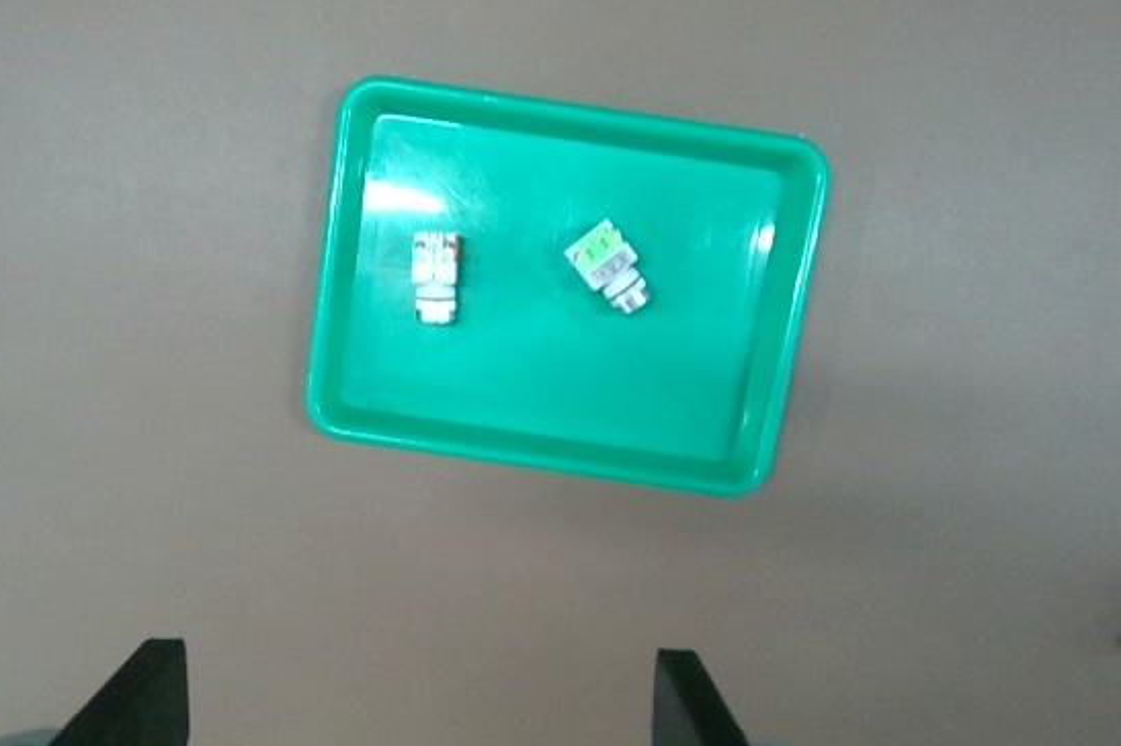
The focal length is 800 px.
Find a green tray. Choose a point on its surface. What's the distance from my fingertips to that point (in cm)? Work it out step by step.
Where the fingertips would meet: pixel (421, 694), depth ≈ 16.4 cm
Green tray: pixel (662, 394), depth ≈ 58.8 cm
Forward = object depth - fingertip depth = 58.8 - 16.4 = 42.4 cm
Right of the fingertips ≈ 15.2 cm
Down from the fingertips ≈ -6.2 cm
Straight-line distance = √(forward² + right² + down²) = √(42.4² + 15.2² + (-6.2)²) = 45.5 cm
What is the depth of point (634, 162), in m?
0.56
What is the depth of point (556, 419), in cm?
59.3
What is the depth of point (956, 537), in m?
0.60
